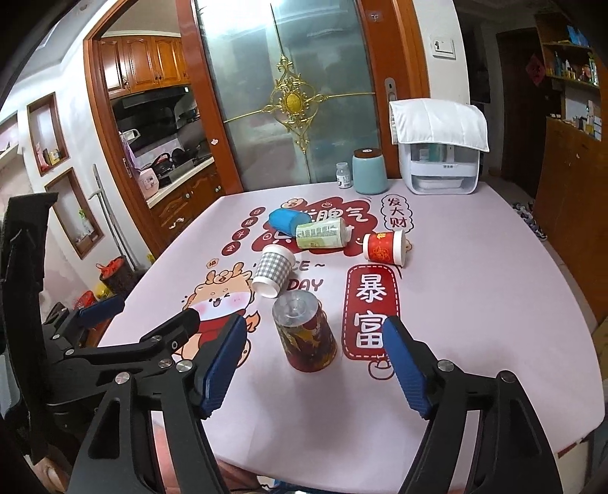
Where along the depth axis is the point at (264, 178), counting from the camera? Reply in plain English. The depth is 94.8 cm.
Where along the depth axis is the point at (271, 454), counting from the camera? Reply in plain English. The depth is 22.4 cm.
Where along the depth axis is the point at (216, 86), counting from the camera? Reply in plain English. The depth is 68.4 cm.
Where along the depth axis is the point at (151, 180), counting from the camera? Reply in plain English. The depth is 133.2 cm.
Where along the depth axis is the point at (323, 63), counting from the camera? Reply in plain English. The depth is 60.2 cm.
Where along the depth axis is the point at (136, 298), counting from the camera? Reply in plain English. The depth is 52.5 cm.
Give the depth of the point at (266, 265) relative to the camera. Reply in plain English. It's 43.2 cm away.
